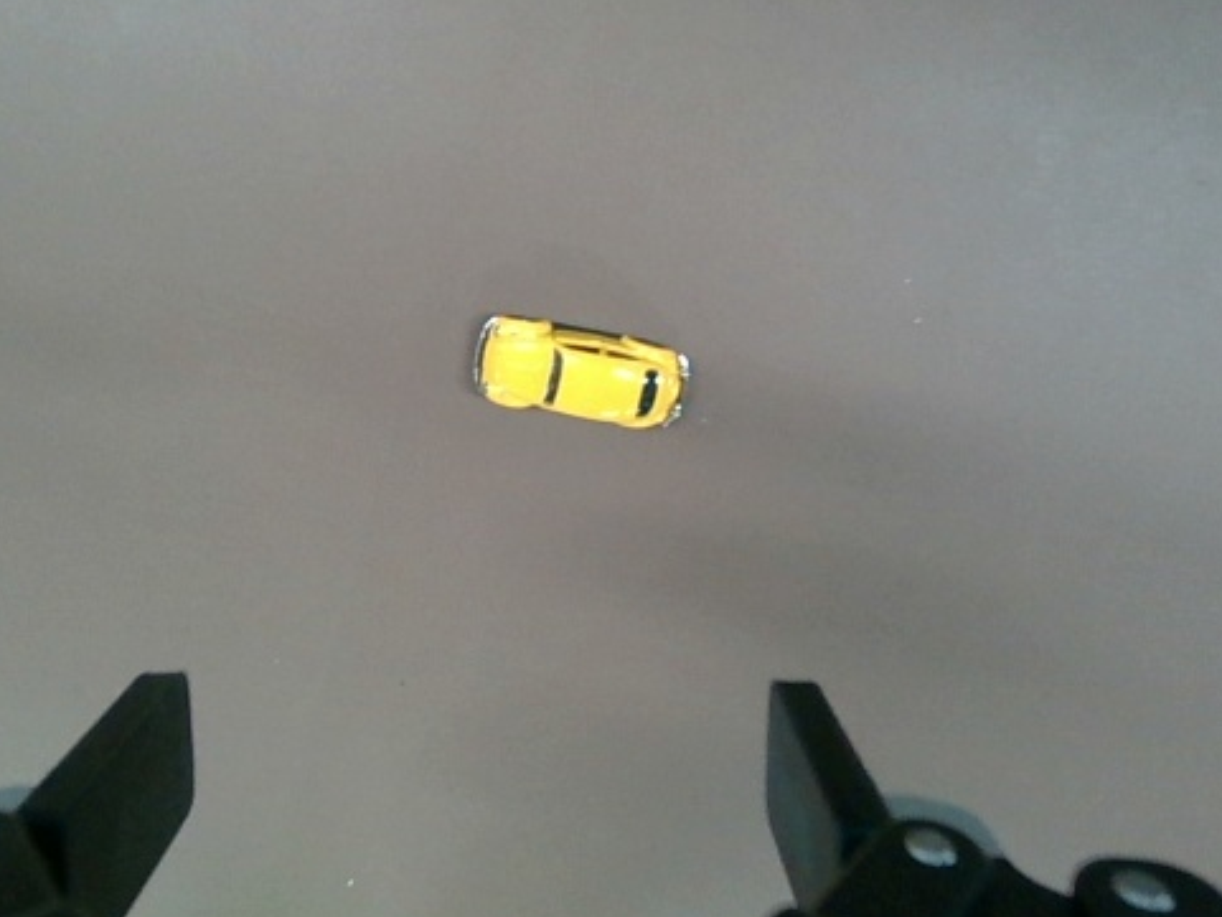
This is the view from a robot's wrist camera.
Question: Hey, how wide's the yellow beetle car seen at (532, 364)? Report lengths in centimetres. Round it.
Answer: Approximately 5cm.

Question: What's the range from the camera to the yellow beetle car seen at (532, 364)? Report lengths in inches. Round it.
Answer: Maybe 20in.

